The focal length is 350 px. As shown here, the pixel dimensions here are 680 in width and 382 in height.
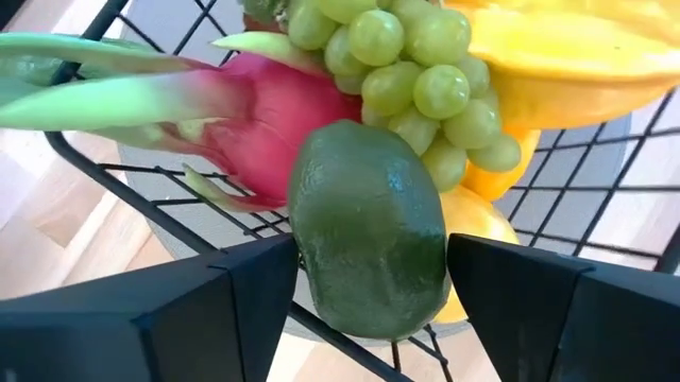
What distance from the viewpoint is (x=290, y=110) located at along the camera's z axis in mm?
135

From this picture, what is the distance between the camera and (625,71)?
116mm

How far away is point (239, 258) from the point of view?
0.066 metres

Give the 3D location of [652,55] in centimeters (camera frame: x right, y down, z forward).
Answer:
(10.5, -4.7, 11.6)

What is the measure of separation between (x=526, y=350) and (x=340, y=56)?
0.101 m

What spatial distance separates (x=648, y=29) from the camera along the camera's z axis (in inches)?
4.57

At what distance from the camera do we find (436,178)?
5.03 inches

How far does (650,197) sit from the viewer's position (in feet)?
0.782

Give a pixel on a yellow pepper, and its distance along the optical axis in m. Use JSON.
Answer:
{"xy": [563, 52], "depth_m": 0.120}

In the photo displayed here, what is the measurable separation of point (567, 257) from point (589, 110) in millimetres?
92

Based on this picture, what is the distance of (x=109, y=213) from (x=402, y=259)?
8.90 inches

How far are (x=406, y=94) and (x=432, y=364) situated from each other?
0.599ft

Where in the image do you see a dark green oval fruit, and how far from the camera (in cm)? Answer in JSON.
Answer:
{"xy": [368, 239], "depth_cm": 8.7}

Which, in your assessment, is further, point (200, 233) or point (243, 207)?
point (200, 233)

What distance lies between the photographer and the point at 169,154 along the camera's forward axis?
232mm

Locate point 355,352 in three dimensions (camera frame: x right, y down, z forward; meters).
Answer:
(0.004, 0.050, 0.108)

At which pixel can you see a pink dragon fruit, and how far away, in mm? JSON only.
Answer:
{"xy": [272, 111], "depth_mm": 135}

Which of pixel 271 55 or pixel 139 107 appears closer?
pixel 139 107

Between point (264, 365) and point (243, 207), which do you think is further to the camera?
point (243, 207)

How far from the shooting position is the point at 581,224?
0.770 feet
